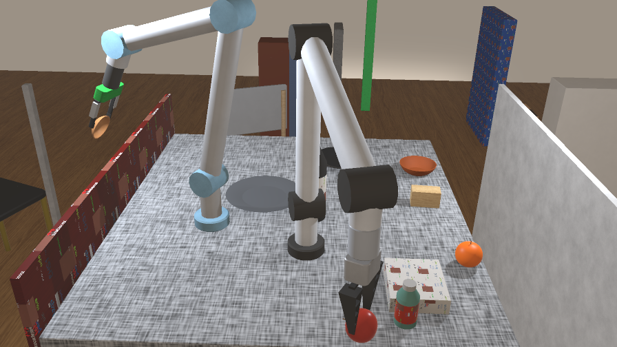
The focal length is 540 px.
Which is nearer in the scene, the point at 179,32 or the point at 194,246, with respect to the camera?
the point at 179,32

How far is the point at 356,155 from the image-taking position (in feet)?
3.203

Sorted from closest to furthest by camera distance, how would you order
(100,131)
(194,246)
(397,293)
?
1. (397,293)
2. (194,246)
3. (100,131)

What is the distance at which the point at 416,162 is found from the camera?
79.00 inches

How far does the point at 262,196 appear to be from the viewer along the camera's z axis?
5.849 feet

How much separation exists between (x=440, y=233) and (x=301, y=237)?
43.3cm

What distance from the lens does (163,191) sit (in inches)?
71.28

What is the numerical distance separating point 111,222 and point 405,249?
864mm

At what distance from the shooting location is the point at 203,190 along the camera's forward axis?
1.537 meters

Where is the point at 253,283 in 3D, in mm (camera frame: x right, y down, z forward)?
(-141, 280, 1382)

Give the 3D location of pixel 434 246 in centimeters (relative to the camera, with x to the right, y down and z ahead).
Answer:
(36.1, 20.7, 154.5)

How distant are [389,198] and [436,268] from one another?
1.702 ft

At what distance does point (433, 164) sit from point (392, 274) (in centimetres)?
71.6

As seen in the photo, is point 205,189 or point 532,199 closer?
point 205,189

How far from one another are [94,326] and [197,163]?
2.857 feet

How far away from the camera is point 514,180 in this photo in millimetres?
1937

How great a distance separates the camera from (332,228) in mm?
1623

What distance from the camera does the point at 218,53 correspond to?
53.02 inches

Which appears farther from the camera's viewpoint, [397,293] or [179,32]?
[179,32]

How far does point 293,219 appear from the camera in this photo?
1433mm

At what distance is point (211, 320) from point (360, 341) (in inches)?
14.82

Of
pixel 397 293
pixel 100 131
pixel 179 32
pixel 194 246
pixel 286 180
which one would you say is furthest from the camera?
pixel 286 180

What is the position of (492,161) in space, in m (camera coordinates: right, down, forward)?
(0.745, -0.049, 2.199)
